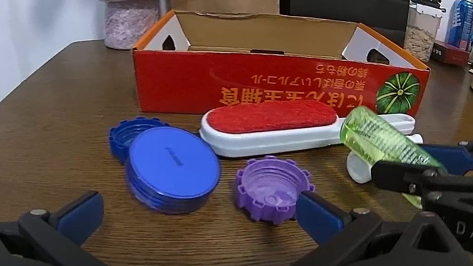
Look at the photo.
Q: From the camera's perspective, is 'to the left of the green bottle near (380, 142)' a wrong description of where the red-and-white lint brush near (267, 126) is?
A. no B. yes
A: A.
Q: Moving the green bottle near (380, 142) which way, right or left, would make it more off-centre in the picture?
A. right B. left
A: A.
